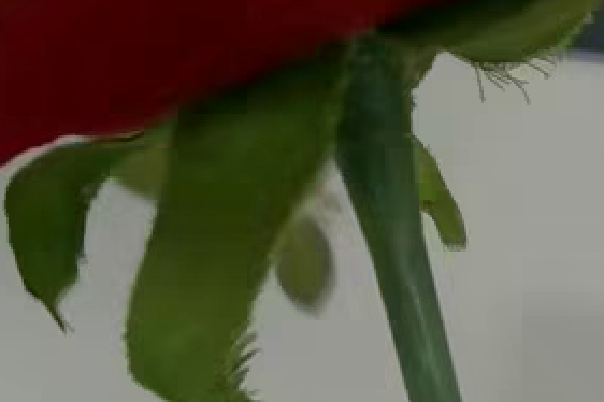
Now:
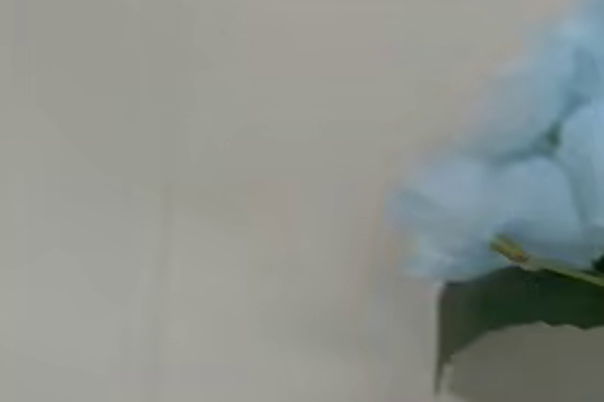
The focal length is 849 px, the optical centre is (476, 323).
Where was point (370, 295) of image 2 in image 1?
out of view
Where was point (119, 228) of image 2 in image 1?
out of view
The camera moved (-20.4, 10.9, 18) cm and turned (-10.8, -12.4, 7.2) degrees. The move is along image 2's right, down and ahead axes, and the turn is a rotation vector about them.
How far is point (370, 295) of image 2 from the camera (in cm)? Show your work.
In image 1: out of view, so can't triangulate
Depth by eye ≈ 27.0 cm
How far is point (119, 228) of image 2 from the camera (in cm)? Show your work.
In image 1: out of view, so can't triangulate
Depth by eye ≈ 29.6 cm
